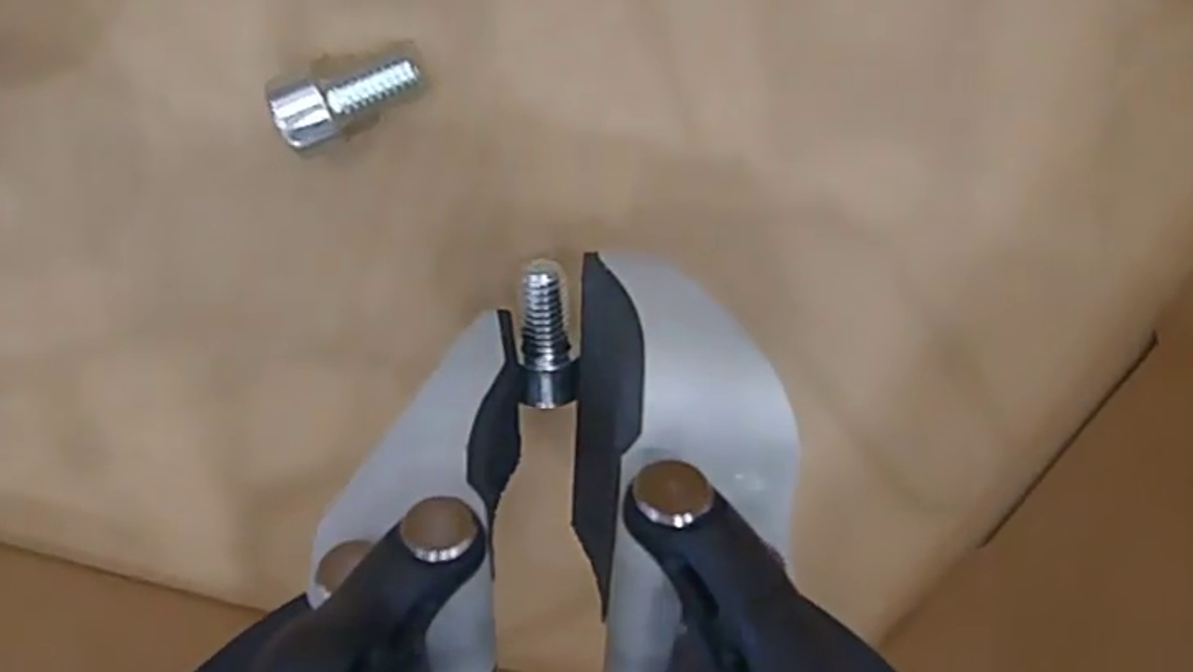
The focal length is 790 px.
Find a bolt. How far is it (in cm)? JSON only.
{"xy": [547, 333], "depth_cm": 12.2}
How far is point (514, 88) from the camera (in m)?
0.128
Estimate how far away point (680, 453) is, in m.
0.094
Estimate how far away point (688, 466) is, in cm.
9.0
